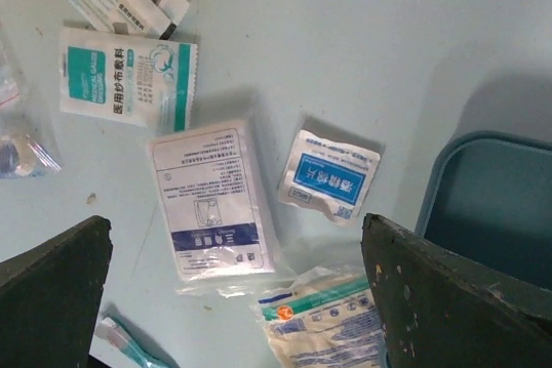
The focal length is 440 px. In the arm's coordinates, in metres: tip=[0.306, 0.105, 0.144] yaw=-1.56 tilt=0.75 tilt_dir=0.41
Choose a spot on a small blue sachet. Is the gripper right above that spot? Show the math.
Small blue sachet: pixel (329, 175)
Going straight down, the gripper lands at: (307, 158)
Offset right in the image ≈ 0.014 m
Offset up in the image ≈ -0.009 m
Image right, in the arm's axes = (cos(yaw), sin(yaw)) = (cos(-1.56), sin(-1.56)) = (0.011, -1.000)
Image up, in the arm's axes = (-sin(yaw), cos(yaw)) = (1.000, 0.011)
Move = offset right × image right + offset up × image up = 0.014 × (0.011, -1.000) + (-0.009) × (1.000, 0.011) = (-0.009, -0.014) m
Target = tip + move = (0.306, 0.105) + (-0.009, -0.014) = (0.297, 0.091) m
Length of the move = √((-0.009)² + (-0.014)²) = 0.017 m
Lined up (within 0.02 m)? 0.017 < 0.02, so yes
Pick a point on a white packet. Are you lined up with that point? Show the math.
White packet: pixel (213, 196)
Going straight down, the gripper lands at: (307, 158)
Offset right in the image ≈ -0.053 m
Offset up in the image ≈ -0.023 m
Image right, in the arm's axes = (cos(yaw), sin(yaw)) = (cos(-1.56), sin(-1.56)) = (0.011, -1.000)
Image up, in the arm's axes = (-sin(yaw), cos(yaw)) = (1.000, 0.011)
Move = offset right × image right + offset up × image up = -0.053 × (0.011, -1.000) + (-0.023) × (1.000, 0.011) = (-0.024, 0.053) m
Target = tip + move = (0.306, 0.105) + (-0.024, 0.053) = (0.282, 0.158) m
Length of the move = √((-0.024)² + 0.053²) = 0.058 m
Lined up (within 0.02 m)? 0.058 ≥ 0.02, so no
